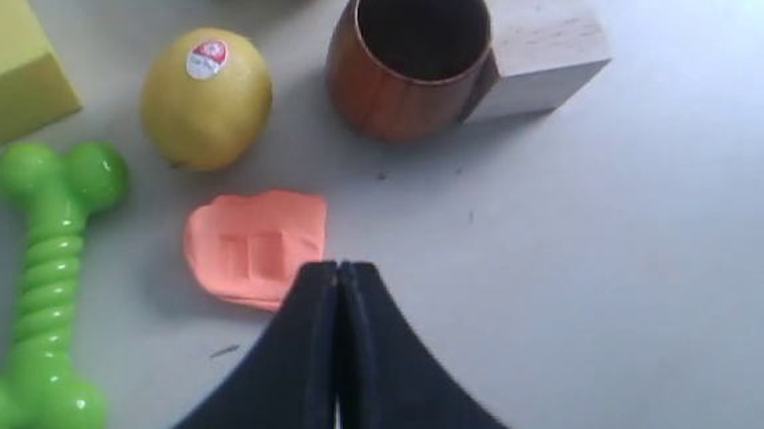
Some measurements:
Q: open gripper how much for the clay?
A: 6.6 cm.
